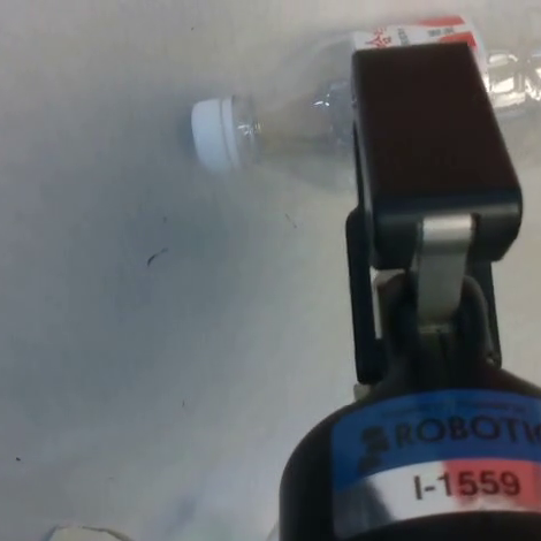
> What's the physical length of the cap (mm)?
31
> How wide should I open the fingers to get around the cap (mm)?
19
